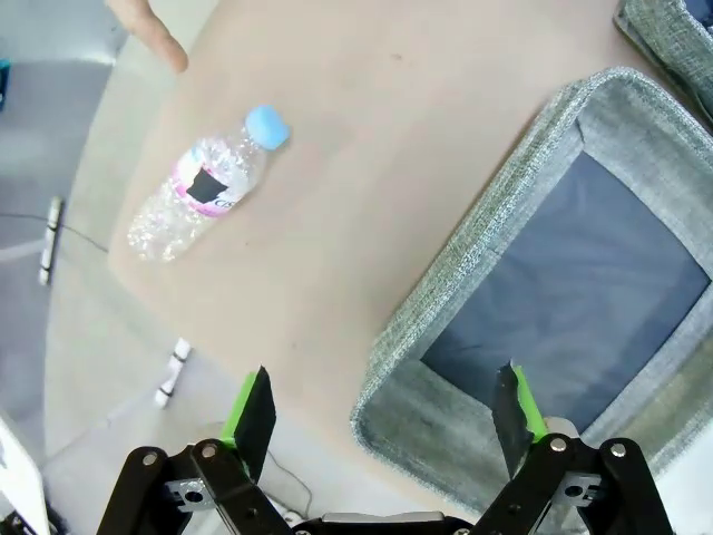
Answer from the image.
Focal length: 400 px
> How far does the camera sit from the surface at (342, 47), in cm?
27.3 centimetres
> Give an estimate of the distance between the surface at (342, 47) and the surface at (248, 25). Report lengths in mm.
87 millimetres
